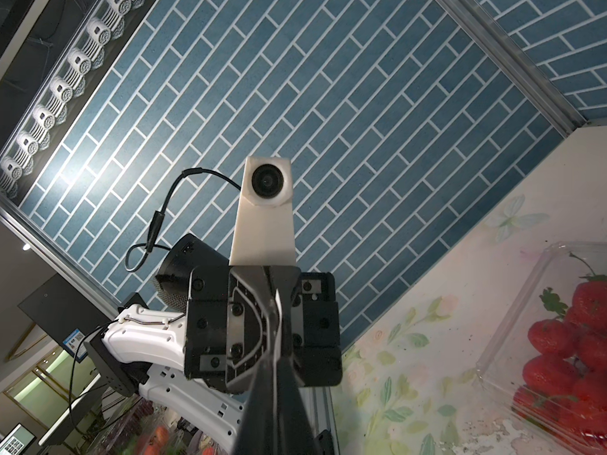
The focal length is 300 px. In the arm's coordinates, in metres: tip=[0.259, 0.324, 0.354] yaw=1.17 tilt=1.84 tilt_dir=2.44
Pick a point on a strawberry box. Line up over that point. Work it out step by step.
Strawberry box: at (580, 362)
Spot straight below the gripper: below the image
Offset right in the image ≈ 0.135 m
Offset up in the image ≈ 0.193 m
Image right, in the arm's axes = (cos(yaw), sin(yaw)) = (cos(1.17), sin(1.17)) = (0.390, 0.921)
Image up, in the arm's axes = (-sin(yaw), cos(yaw)) = (-0.921, 0.390)
Move = offset right * image right + offset up * image up = 0.135 * (0.390, 0.921) + 0.193 * (-0.921, 0.390) = (-0.125, 0.200) m
Goal = tip + move = (0.259, 0.324) + (-0.125, 0.200) = (0.134, 0.524) m
Distance to move = sqrt((-0.125)^2 + 0.200^2) = 0.236 m
Lined up already (within 0.02 m)? 0.236 >= 0.02, so no
